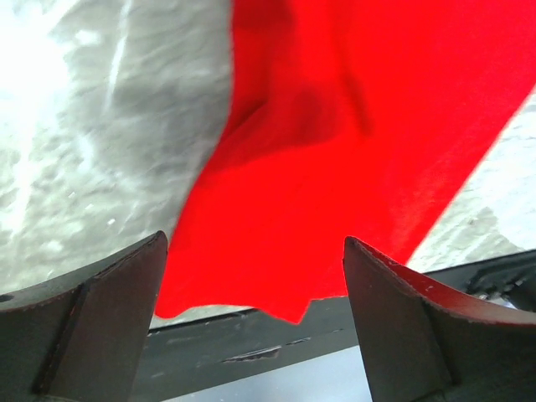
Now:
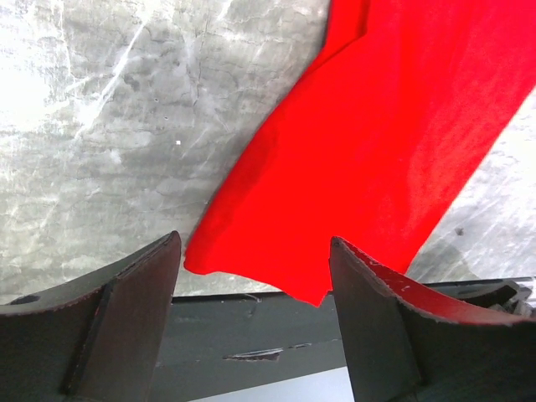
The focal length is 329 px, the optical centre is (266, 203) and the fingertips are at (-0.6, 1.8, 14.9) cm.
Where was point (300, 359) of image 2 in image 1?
[300, 351]
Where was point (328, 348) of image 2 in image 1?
[330, 338]
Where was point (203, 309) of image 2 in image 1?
[191, 330]
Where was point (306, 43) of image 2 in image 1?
[217, 101]
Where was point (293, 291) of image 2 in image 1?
[274, 309]
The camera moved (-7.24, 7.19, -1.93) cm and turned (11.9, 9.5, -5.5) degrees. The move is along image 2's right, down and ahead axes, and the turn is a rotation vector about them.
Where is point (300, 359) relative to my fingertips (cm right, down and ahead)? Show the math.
Same point in image 1: (300, 351)
Lens distortion: small
With the camera's turn undone = (300, 351) rotated by (-11.9, -9.5, 5.5) degrees = (226, 443)
Disparity in y = 443 − 359 = 84 px
Pixels from centre = 443 − 203 = 240 px
Depth = (focal length × move down − pixels from centre × move ahead) ÷ disparity = (329 × 7.19 − 240 × (-1.93)) ÷ 84 = (2365.51 − (-463.2)) ÷ 84 = 2828.71 ÷ 84 = 33.7 cm
Right of the camera ≈ 3.5 cm
Down from the camera ≈ 16.2 cm
Offset = (right, down, depth) − fingertips = (3.5, 16.2, 33.7) − (-0.6, 1.8, 14.9) = (4.1, 14.4, 18.8) cm
Between the fingers? no
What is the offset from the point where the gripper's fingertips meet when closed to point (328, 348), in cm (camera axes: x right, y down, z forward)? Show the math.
Same point in image 1: (330, 338)
Lens distortion: small
With the camera's turn undone = (330, 338) rotated by (-11.9, -9.5, 5.5) degrees = (261, 427)
Disparity in y = 427 − 348 = 79 px
Pixels from centre = 427 − 203 = 224 px
Depth = (focal length × move down − pixels from centre × move ahead) ÷ disparity = (329 × 7.19 − 224 × (-1.93)) ÷ 79 = (2365.51 − (-432.32)) ÷ 79 = 2797.83 ÷ 79 = 35.4 cm
Right of the camera ≈ 6.7 cm
Down from the camera ≈ 15.8 cm
Offset = (right, down, depth) − fingertips = (6.7, 15.8, 35.4) − (-0.6, 1.8, 14.9) = (7.3, 14.0, 20.5) cm
Between the fingers? no
